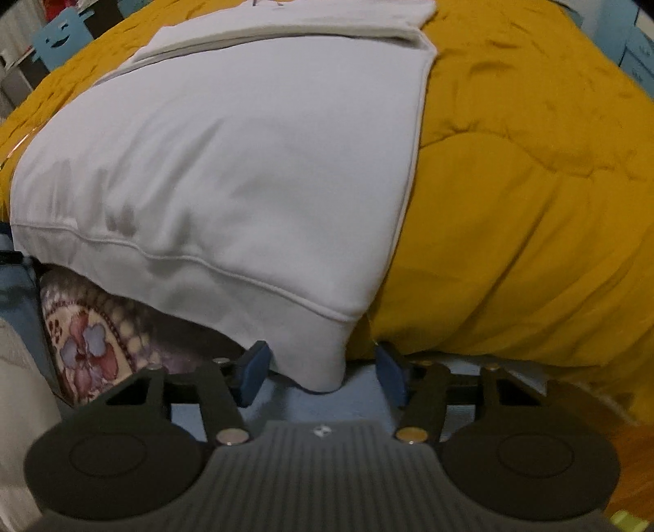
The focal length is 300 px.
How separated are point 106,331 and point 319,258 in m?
0.259

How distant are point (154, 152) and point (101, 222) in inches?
2.53

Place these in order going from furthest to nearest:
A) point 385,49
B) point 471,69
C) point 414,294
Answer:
point 385,49 > point 471,69 > point 414,294

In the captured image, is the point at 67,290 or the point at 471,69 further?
the point at 67,290

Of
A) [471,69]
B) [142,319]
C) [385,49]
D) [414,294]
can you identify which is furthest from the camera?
[142,319]

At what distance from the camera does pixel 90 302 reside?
10.60 inches

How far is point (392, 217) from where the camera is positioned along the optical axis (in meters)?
0.133

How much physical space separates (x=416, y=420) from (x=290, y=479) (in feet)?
0.109

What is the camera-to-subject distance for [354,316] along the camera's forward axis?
0.440 feet

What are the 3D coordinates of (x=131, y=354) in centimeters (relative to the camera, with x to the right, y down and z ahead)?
(-18.4, 7.4, 24.5)

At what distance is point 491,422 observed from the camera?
5.7 cm

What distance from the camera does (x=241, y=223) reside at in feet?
0.495

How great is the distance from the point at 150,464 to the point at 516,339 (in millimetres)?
150

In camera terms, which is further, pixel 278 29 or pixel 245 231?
pixel 278 29

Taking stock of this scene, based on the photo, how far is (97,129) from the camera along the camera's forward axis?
8.36 inches

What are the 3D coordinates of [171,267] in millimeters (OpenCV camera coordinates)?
(-89, -6, 165)

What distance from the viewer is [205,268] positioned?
158 mm

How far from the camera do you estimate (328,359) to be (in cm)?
13.3

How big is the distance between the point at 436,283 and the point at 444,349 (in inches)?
1.31

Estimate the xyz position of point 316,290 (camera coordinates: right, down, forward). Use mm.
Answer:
(-2, 6, 135)

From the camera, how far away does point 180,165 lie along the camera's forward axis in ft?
0.543

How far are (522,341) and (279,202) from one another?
139 millimetres
